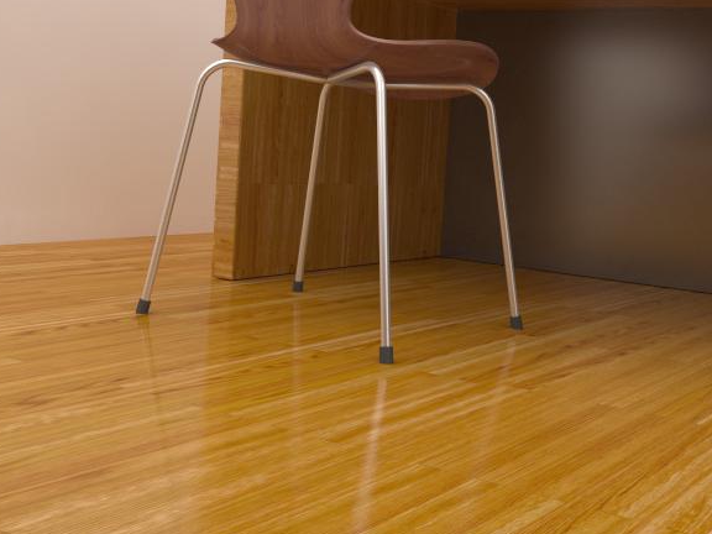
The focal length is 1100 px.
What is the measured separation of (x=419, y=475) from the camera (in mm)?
899

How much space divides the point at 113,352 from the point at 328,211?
2.94ft

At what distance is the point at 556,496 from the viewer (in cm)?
87

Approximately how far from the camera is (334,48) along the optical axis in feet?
4.58

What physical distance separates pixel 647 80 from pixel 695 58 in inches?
4.1

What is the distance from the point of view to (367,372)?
1.26 metres

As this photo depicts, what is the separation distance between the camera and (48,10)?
2.22 m

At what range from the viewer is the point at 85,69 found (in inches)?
91.5

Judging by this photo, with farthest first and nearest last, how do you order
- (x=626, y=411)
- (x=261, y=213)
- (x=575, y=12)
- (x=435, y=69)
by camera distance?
(x=575, y=12)
(x=261, y=213)
(x=435, y=69)
(x=626, y=411)

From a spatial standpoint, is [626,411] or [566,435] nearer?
[566,435]

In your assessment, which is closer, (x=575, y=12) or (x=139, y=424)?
(x=139, y=424)

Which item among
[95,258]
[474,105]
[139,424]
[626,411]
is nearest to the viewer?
[139,424]

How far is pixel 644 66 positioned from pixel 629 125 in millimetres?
123

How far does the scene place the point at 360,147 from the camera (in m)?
2.18

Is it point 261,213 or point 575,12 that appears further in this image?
point 575,12

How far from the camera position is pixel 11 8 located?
2.15 metres

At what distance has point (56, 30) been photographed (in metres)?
2.24

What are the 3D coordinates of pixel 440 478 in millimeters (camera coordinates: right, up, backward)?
(68, -171, -892)

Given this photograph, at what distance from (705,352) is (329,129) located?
2.84ft

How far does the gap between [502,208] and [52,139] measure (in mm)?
1099

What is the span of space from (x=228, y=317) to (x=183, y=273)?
1.40 feet

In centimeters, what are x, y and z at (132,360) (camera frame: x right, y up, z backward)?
(-25, -11, -125)

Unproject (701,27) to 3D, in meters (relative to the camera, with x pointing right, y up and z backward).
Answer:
(0.68, 0.47, -2.14)
